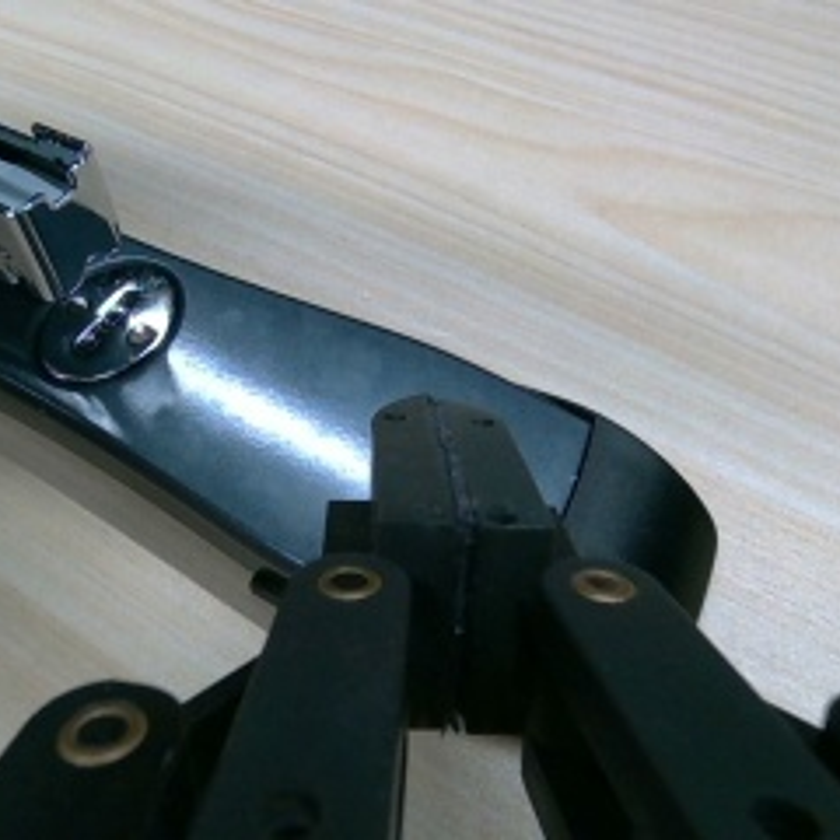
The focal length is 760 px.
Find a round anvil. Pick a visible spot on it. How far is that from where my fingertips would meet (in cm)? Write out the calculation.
Where the fingertips would meet: pixel (426, 464), depth ~ 11.2 cm
Round anvil: pixel (110, 320), depth ~ 13.1 cm
Forward = object depth - fingertip depth = 13.1 - 11.2 = 1.9 cm
Right of the fingertips ~ -5.3 cm
Down from the fingertips ~ -2.4 cm
Distance = sqrt(forward**2 + right**2 + down**2) = sqrt(1.9**2 + (-5.3)**2 + (-2.4)**2) = 6.1 cm
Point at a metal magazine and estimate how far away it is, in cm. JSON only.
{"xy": [1, 187], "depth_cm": 11.8}
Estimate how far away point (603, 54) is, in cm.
20.4
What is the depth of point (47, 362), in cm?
12.9
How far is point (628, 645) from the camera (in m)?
0.062
